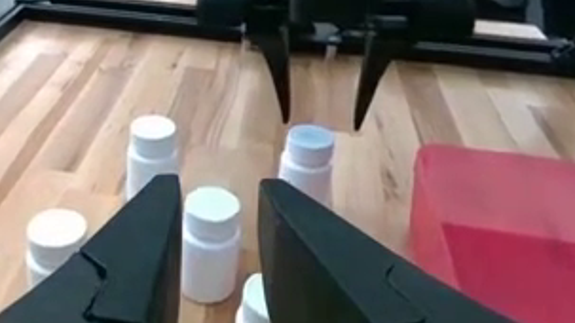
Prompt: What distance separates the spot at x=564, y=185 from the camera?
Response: Approximately 0.517 metres.

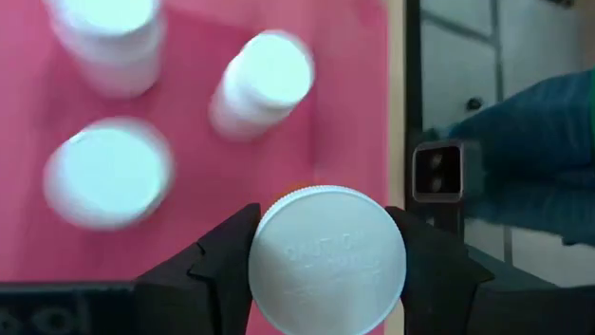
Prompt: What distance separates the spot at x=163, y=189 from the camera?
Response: Approximately 0.122 metres.

